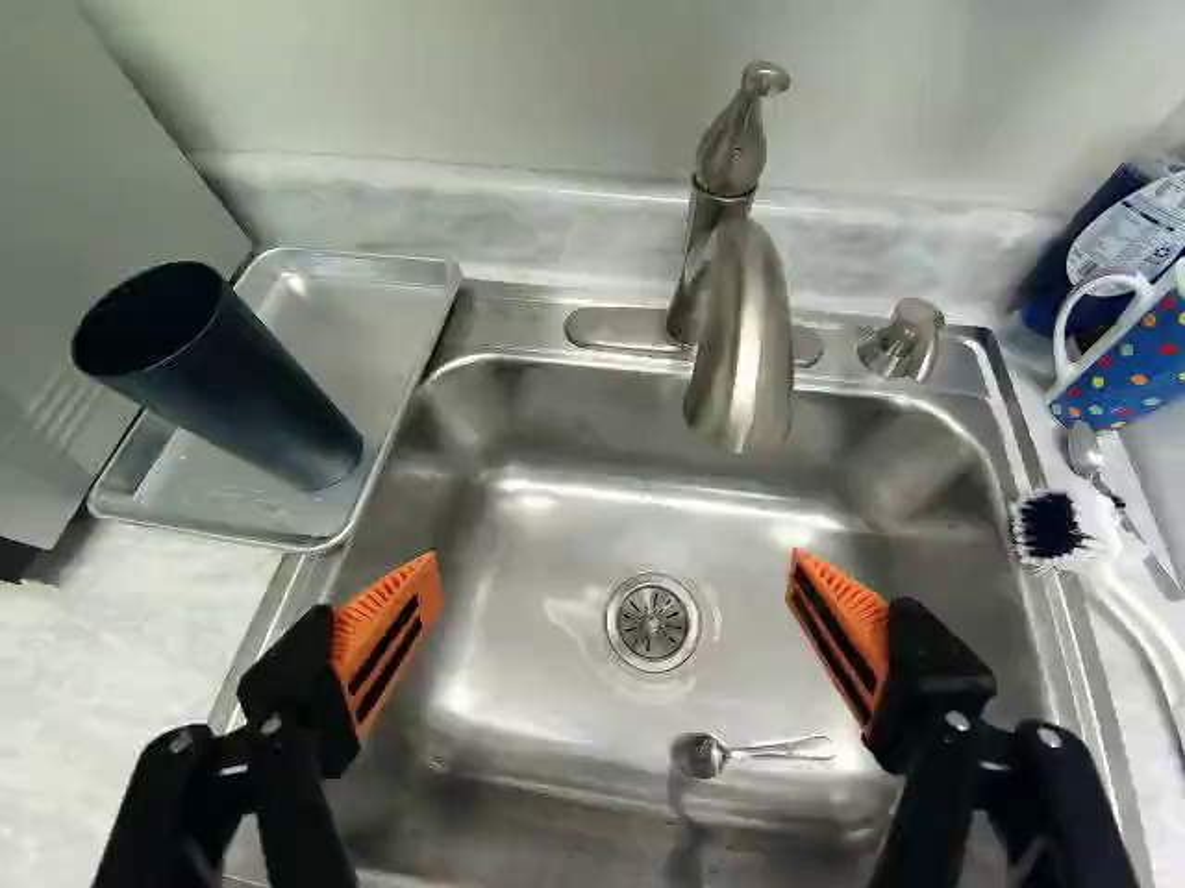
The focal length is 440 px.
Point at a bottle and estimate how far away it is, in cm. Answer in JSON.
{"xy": [1097, 237], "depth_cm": 34.9}
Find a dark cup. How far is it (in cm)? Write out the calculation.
Position in the image: (226, 380)
Edge pixels: (196, 434), (260, 323)
Apparent size = √((260 - 196)² + (434 - 323)²) = 128 px
True size ≈ 8.2 cm
Depth = focal length · true size / apparent size = 440 · 8.2 / 128 = 28.2 cm
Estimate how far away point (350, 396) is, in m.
0.425
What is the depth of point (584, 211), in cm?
43.7
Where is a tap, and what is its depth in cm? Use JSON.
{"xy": [743, 345], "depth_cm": 19.7}
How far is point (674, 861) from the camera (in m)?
0.375
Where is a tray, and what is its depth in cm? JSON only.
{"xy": [352, 319], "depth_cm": 47.3}
